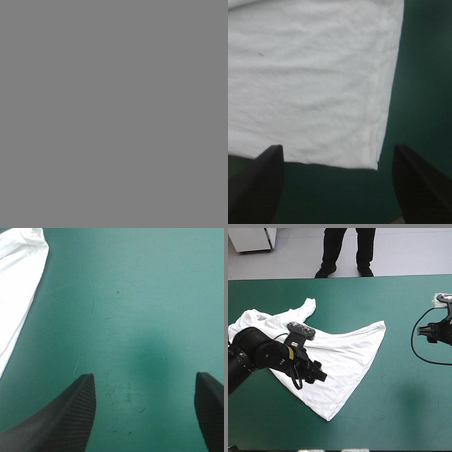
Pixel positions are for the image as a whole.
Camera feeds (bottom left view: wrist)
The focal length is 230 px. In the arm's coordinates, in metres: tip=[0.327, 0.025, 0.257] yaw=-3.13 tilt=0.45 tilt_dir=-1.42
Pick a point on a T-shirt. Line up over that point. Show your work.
T-shirt: pixel (10, 288)
Spot straight below the gripper: (149, 365)
Gap right in the image ≈ -0.184 m
Gap up in the image ≈ 0.096 m
Image right, in the arm's axes = (cos(yaw), sin(yaw)) = (cos(-3.13), sin(-3.13)) = (-1.000, -0.012)
Image up, in the arm's axes = (-sin(yaw), cos(yaw)) = (0.012, -1.000)
Move = gap right · image right + gap up · image up = -0.184 · (-1.000, -0.012) + 0.096 · (0.012, -1.000) = (0.185, -0.094) m
Target = tip + move = (0.327, 0.025) + (0.185, -0.094) = (0.512, -0.069) m
Distance to move = √(0.185² + (-0.094)²) = 0.208 m
Lined up before moving (within 0.02 m)? 0.208 ≥ 0.02, so no
